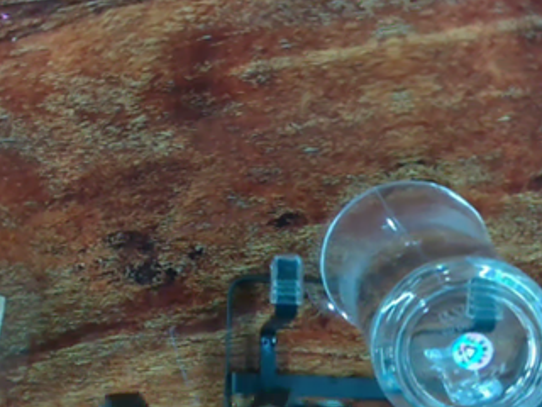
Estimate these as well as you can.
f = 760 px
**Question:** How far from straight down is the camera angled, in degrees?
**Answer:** ~4°

